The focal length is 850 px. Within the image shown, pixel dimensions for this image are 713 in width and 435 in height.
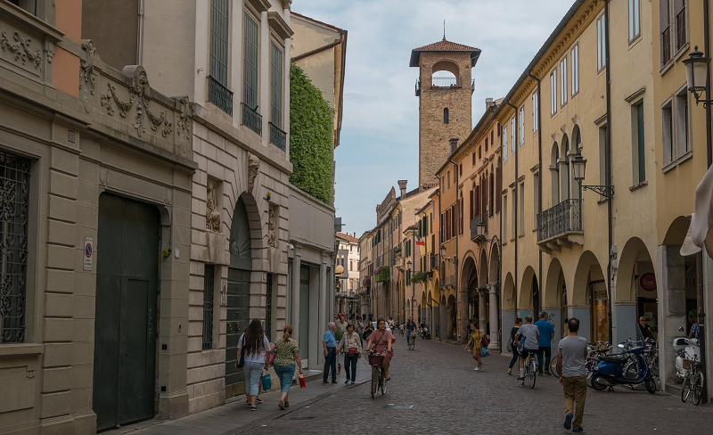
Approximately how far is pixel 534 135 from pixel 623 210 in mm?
11190

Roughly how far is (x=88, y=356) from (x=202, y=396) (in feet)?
14.0

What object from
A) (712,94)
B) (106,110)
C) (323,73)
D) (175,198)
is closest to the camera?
(106,110)

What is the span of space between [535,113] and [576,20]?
6.61 metres

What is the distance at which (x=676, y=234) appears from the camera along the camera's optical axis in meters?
18.6

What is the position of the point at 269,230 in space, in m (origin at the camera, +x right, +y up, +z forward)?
(-2.01, -0.30, 19.72)

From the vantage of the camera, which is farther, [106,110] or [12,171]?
[106,110]

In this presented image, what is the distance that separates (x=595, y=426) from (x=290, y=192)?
11157 millimetres

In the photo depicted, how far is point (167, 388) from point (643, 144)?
532 inches

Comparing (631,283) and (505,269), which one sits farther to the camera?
(505,269)

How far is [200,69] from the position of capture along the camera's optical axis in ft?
48.6

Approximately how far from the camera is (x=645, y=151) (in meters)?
20.5

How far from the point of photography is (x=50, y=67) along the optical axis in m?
10.1

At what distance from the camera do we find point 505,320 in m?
38.2

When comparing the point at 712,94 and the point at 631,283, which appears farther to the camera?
the point at 631,283

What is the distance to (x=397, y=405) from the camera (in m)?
16.6

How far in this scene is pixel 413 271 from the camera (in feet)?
238

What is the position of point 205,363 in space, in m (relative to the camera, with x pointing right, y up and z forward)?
(-2.69, -2.60, 15.20)

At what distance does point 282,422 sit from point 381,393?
17.2 ft

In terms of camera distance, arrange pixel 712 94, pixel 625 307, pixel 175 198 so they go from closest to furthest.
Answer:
pixel 175 198 < pixel 712 94 < pixel 625 307

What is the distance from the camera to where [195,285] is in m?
14.7

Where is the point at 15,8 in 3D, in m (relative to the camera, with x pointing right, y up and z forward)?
(-3.67, 2.25, 9.19)

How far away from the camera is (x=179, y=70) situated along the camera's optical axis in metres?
14.7
